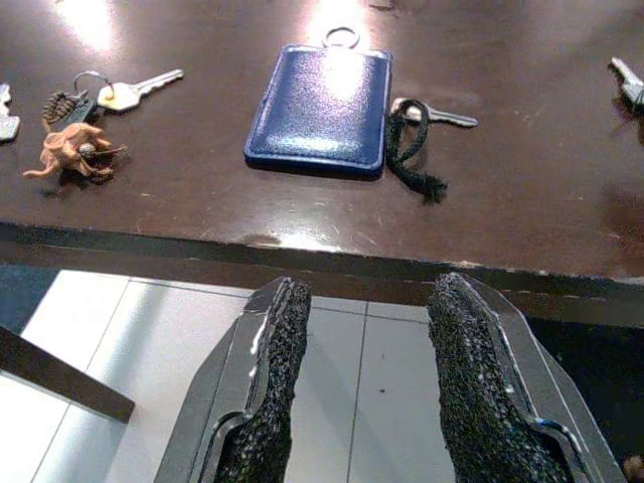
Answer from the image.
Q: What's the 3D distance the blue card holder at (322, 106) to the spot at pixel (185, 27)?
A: 13.8 centimeters.
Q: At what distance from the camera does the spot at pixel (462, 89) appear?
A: 24.7 centimeters.
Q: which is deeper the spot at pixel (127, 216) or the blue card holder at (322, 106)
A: The blue card holder at (322, 106).
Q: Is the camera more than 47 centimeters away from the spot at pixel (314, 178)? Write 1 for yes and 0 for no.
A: 0
